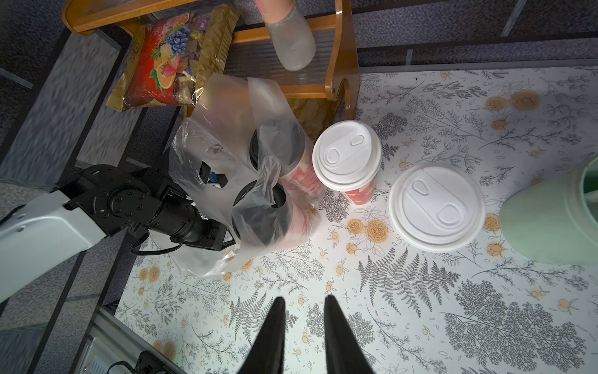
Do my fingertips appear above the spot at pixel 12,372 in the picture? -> Yep.
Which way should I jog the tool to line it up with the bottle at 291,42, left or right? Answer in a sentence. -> Relative to my fingers, the bottle at 291,42 is on my left.
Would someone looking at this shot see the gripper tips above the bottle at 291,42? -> Nope.
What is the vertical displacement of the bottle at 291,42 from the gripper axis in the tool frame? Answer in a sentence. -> On the wrist cam picture, the bottle at 291,42 is away from where the fingers aim, vertically, by 13.2 cm up.
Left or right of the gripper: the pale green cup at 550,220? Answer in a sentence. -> Horizontally, the pale green cup at 550,220 is offset from the gripper to the right.
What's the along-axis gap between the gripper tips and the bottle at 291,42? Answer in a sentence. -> The approach depth from the fingertips to the bottle at 291,42 is about 31.6 cm.
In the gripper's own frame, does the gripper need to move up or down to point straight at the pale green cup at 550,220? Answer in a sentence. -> In the gripper's frame, pointing straight at the pale green cup at 550,220 requires the gripper to move down.
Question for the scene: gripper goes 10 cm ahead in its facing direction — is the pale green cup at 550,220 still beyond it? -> yep
